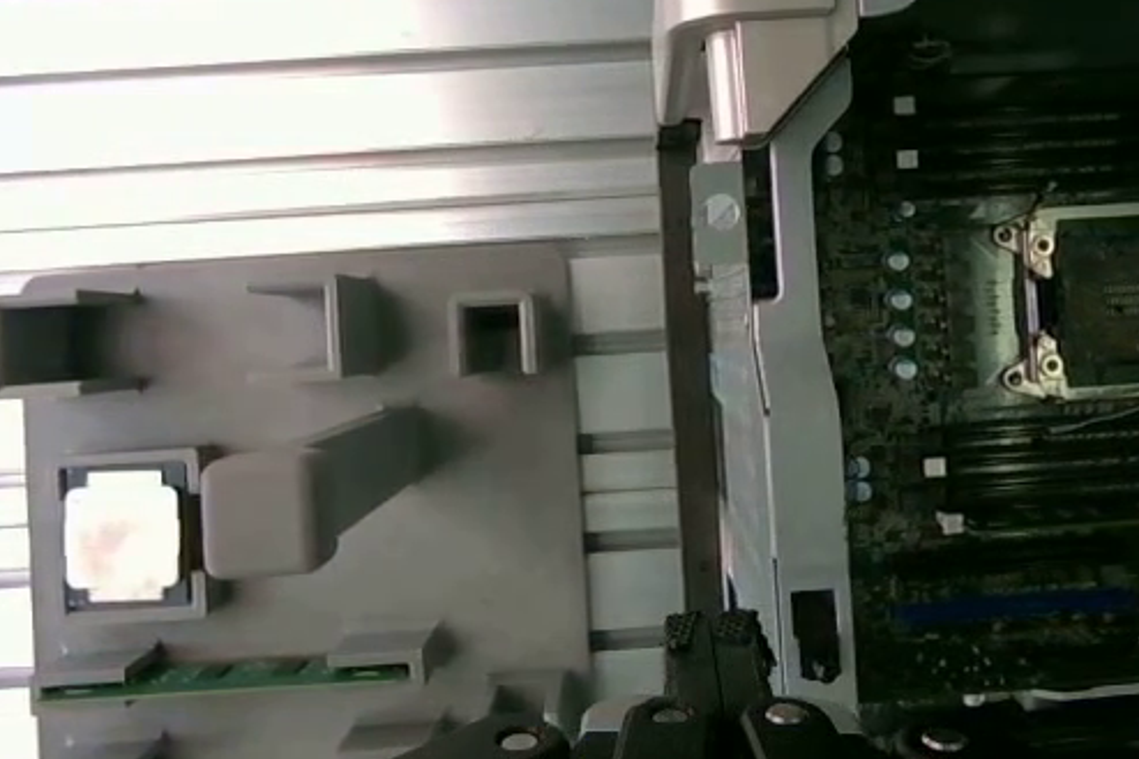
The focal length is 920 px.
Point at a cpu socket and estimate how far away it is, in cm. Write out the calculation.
Position in the image: (1133, 291)
Edges: (1124, 205), (1136, 389)
Size in pixels = √((1136 - 1124)² + (389 - 205)²) = 184 px
True size ≈ 7.2 cm
Distance from the camera = focal length · true size / size in pixels = 920 · 7.2 / 184 = 36.0 cm
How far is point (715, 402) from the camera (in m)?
0.338
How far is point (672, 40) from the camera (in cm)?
22.1
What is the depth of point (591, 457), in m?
0.370
